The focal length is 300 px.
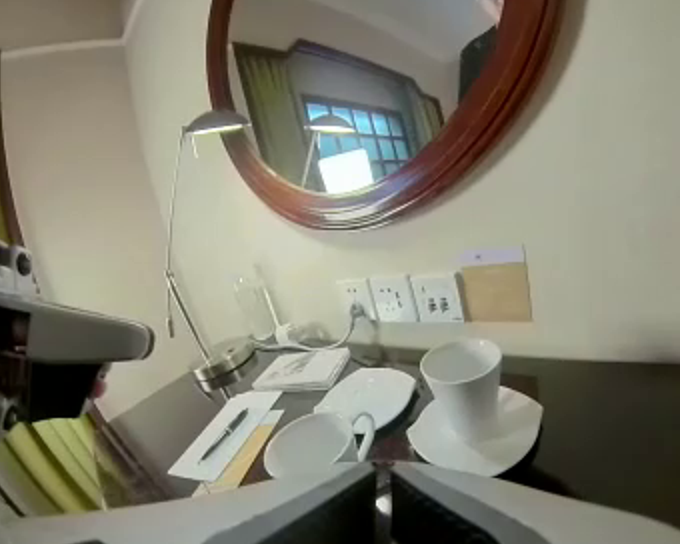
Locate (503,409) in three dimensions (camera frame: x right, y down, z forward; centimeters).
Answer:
(18.9, 15.9, 29.6)

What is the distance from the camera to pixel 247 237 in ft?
2.801

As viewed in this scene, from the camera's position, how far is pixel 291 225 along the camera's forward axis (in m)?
0.701

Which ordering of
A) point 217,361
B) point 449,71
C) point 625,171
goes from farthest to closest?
point 217,361 → point 449,71 → point 625,171

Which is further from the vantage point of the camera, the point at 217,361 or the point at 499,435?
the point at 217,361

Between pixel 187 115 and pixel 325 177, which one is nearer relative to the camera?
pixel 325 177

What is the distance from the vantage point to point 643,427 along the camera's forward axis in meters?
0.189

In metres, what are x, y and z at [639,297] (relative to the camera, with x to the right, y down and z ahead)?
(0.371, 0.021, 0.267)

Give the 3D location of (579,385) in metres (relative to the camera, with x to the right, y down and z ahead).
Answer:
(0.299, 0.138, 0.290)

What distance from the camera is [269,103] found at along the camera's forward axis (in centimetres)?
61.7

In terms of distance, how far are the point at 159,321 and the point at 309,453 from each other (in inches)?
49.62

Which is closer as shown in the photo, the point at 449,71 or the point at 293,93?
the point at 449,71

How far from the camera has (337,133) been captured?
51.8 cm

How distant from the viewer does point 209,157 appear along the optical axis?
34.59 inches

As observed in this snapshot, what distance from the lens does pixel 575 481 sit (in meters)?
0.181

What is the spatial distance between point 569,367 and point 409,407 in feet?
0.775

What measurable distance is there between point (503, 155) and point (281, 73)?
1.538 feet

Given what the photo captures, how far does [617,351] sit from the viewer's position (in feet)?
0.978

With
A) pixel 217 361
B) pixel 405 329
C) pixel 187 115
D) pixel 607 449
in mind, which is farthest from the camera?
pixel 187 115

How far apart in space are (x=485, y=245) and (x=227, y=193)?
72.8 centimetres

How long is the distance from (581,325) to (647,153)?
238mm

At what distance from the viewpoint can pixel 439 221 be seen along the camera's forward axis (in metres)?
0.447

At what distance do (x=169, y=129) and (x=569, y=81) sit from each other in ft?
3.978
